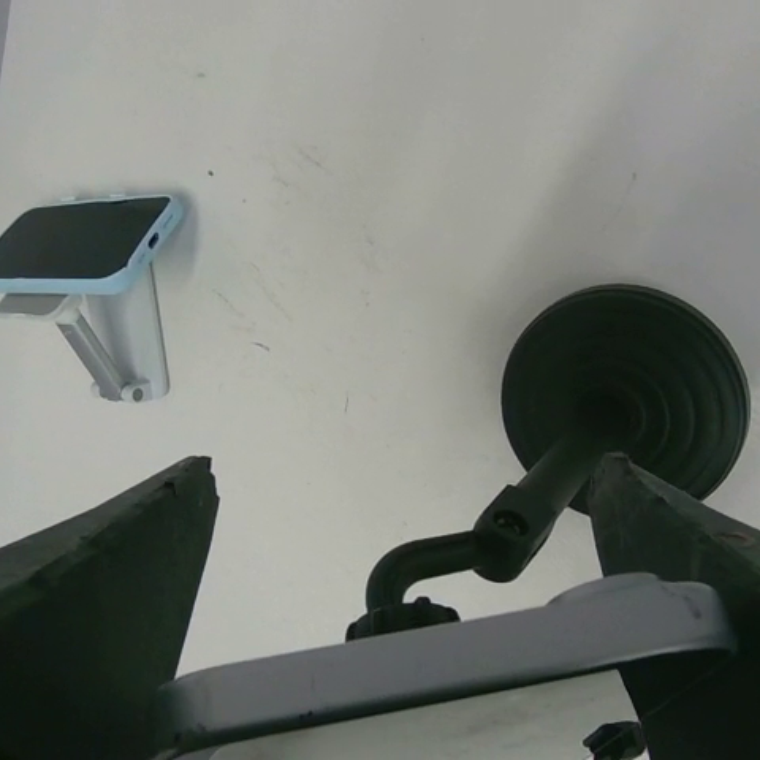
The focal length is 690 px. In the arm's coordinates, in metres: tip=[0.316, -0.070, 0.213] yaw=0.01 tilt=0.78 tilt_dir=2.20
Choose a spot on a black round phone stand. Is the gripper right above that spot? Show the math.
Black round phone stand: pixel (623, 349)
Going straight down, the gripper lands at: (620, 329)
Gap right in the picture ~ 0.002 m
Gap up in the picture ~ -0.009 m
Picture right, in the arm's axes = (cos(yaw), sin(yaw)) = (cos(0.01), sin(0.01)) = (1.000, 0.010)
Picture up, in the arm's axes = (-sin(yaw), cos(yaw)) = (-0.010, 1.000)
Move = gap right * picture right + gap up * picture up = 0.002 * (1.000, 0.010) + (-0.009) * (-0.010, 1.000) = (0.002, -0.009) m
New position = tip + move = (0.316, -0.070) + (0.002, -0.009) = (0.318, -0.079) m
Length of the move = sqrt(0.002**2 + (-0.009)**2) = 0.009 m
Lined up (within 0.02 m)? 0.009 < 0.02, so yes
